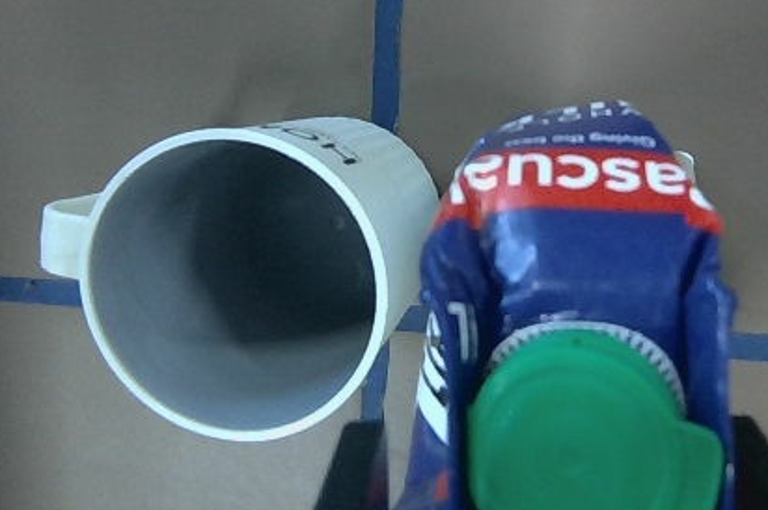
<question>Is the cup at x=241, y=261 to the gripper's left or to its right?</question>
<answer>Left.</answer>
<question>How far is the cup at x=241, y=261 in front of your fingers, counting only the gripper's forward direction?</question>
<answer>About 5.9 inches.</answer>
